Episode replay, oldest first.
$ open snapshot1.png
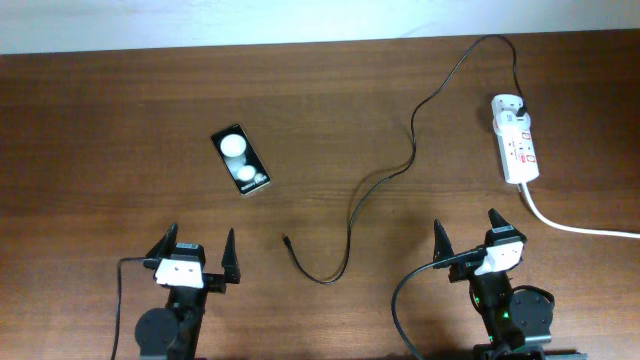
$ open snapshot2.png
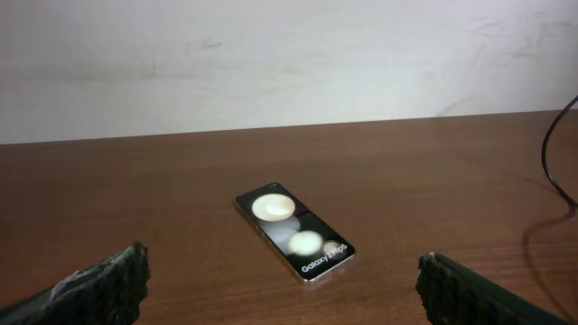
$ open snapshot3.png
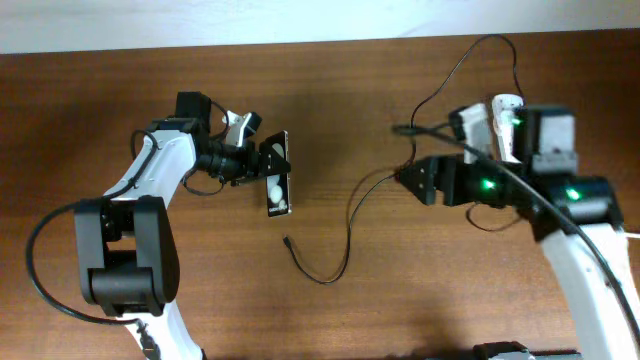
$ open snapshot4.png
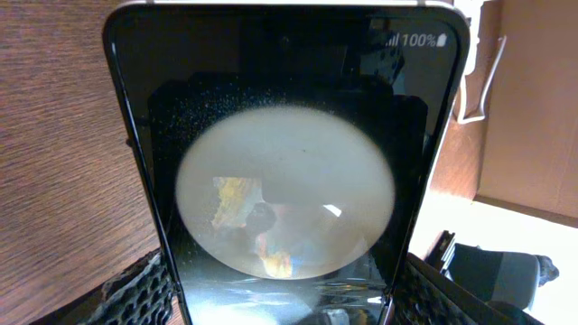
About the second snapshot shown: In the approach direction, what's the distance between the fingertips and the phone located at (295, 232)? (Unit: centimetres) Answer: 20.2 centimeters in the pointing direction.
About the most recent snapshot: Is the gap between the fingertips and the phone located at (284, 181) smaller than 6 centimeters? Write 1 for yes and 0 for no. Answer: 1
